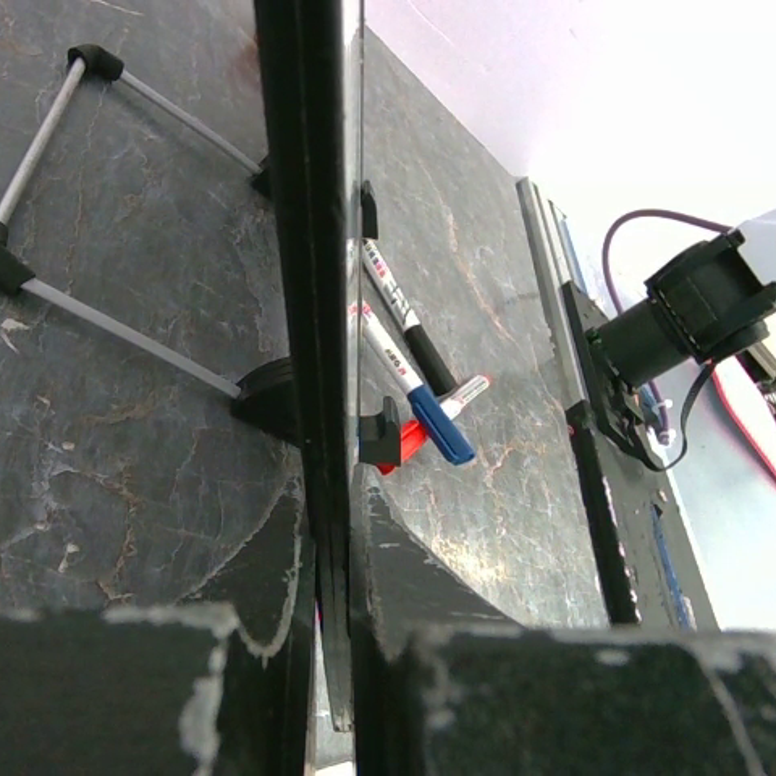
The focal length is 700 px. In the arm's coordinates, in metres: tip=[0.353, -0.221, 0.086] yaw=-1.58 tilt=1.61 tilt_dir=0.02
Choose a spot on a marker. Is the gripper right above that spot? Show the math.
Marker: at (447, 437)
Going straight down, the gripper lands at: (152, 612)
Gap right in the picture ≈ 0.122 m
Gap up in the picture ≈ 0.117 m
Picture right, in the arm's axes = (cos(yaw), sin(yaw)) = (cos(-1.58), sin(-1.58)) = (-0.009, -1.000)
Picture up, in the arm's axes = (-sin(yaw), cos(yaw)) = (1.000, -0.009)
Move = gap right × picture right + gap up × picture up = 0.122 × (-0.009, -1.000) + 0.117 × (1.000, -0.009) = (0.116, -0.123) m
New position = tip + move = (0.353, -0.221) + (0.116, -0.123) = (0.469, -0.344) m
Length of the move = √(0.116² + (-0.123)²) = 0.169 m
Lined up (within 0.02 m)? 0.169 ≥ 0.02, so no
